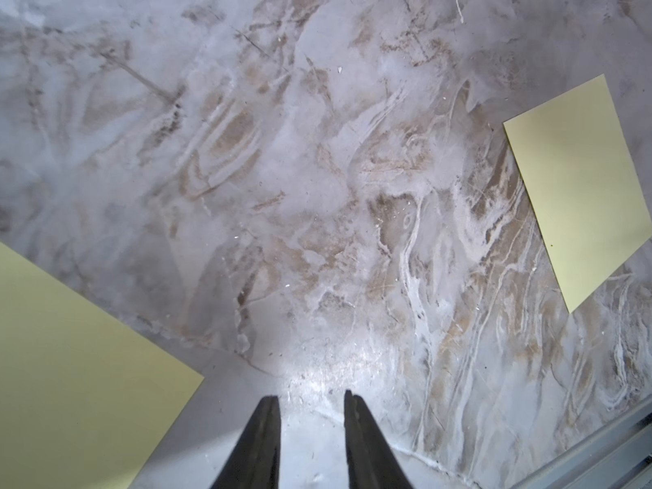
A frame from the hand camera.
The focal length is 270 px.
Q1. left or right of the jaws: the yellow paper seen at (572, 157)
A: right B: left
A1. A

Q2. Would moving the gripper 13 inches in its pointing direction leave it still before the yellow paper seen at (572, 157)?
A: Yes B: No
A2. B

Q3. How far above or below the gripper's pointing line does the yellow paper seen at (572, 157) sit in the in-hand camera?
A: up by 2.0 inches B: down by 2.0 inches
A3. A

